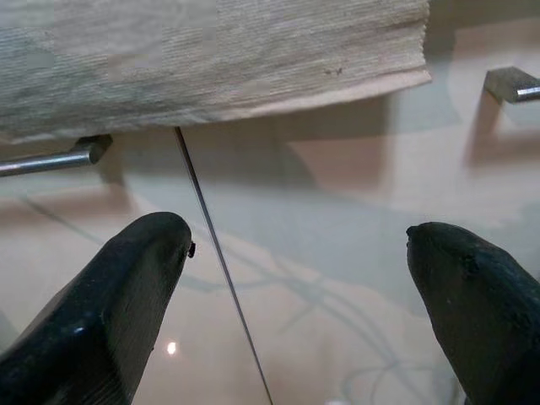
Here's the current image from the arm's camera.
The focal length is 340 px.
Prompt: Is it the spot at pixel column 455, row 86 or the spot at pixel column 250, row 356 that's closer to the camera?
[A] the spot at pixel column 250, row 356
[B] the spot at pixel column 455, row 86
Response: [B] the spot at pixel column 455, row 86

Prompt: At what distance from the camera does the spot at pixel column 516, row 49 appear?
[A] 17.9 centimeters
[B] 31.3 centimeters
Response: [A] 17.9 centimeters

Prompt: distance from the spot at pixel column 516, row 49 to the spot at pixel column 206, row 343?
[A] 61.2 centimeters
[B] 36.3 centimeters
[C] 174.5 centimeters
[D] 103.3 centimeters
Response: [B] 36.3 centimeters

Prompt: Report the depth value at the spot at pixel column 242, row 358.
[A] 55.9 centimeters
[B] 79.8 centimeters
[C] 39.2 centimeters
Response: [C] 39.2 centimeters

Prompt: Distance between the spot at pixel column 147, row 197 and the spot at pixel column 425, row 162 please
[A] 38.0 centimeters
[B] 9.8 centimeters
[C] 74.9 centimeters
[D] 19.3 centimeters
Response: [D] 19.3 centimeters

Prompt: Quick one: the spot at pixel column 206, row 343 or the spot at pixel column 147, row 197, which is farther out from the camera?
[A] the spot at pixel column 147, row 197
[B] the spot at pixel column 206, row 343
Response: [B] the spot at pixel column 206, row 343

Prompt: i need the depth for the spot at pixel column 425, row 162
[A] 33.7 centimeters
[B] 22.6 centimeters
[C] 15.2 centimeters
Response: [B] 22.6 centimeters

Prompt: Any idea how far the spot at pixel column 242, row 358 is from the spot at pixel column 455, row 86?
[A] 55.0 centimeters
[B] 13.5 centimeters
[C] 21.6 centimeters
[D] 34.4 centimeters
Response: [D] 34.4 centimeters

